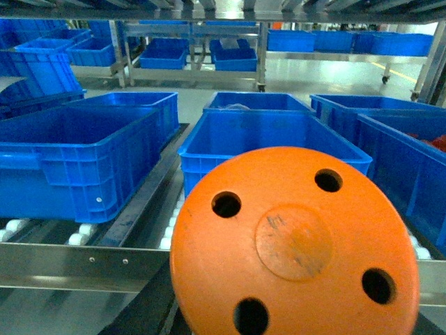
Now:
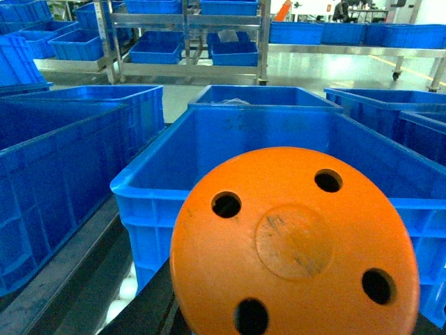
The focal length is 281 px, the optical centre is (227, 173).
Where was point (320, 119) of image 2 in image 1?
[299, 120]
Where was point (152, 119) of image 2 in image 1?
[170, 120]
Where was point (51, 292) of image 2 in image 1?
[134, 219]
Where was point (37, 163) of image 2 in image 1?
[118, 147]
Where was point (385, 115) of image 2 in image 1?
[348, 117]
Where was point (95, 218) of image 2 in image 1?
[146, 185]
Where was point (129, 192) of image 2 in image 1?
[188, 156]
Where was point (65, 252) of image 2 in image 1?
[133, 202]
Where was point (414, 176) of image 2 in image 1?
[343, 154]
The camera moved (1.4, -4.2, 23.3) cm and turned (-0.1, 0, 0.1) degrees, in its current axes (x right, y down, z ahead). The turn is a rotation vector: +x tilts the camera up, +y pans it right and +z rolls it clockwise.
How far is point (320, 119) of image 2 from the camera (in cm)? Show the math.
In image 1: (299, 120)
Lens distortion: small
Without the rotation = (299, 120) rotated by (0.1, 0, -0.1) degrees = (299, 119)
Disparity in x = 299 - 320 = -21 px
Pixels from centre = 299 - 227 = 72 px
Depth = (focal length * move right - pixels from centre * move ahead) / disparity = (281 * 1.4 - 72 * 23.3) / (-21) = (393.4 - 1677.6) / (-21) = -1284.2 / (-21) = 61.2 cm
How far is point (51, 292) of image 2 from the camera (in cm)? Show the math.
In image 1: (134, 219)
Lens distortion: small
Without the rotation = (134, 219) rotated by (0.1, 0, -0.1) degrees = (134, 219)
Disparity in x = 134 - 51 = 83 px
Pixels from centre = 134 - 227 = -93 px
Depth = (focal length * move right - pixels from centre * move ahead) / disparity = (281 * 1.4 - (-93) * 23.3) / 83 = (393.4 - (-2166.9)) / 83 = 2560.3 / 83 = 30.8 cm
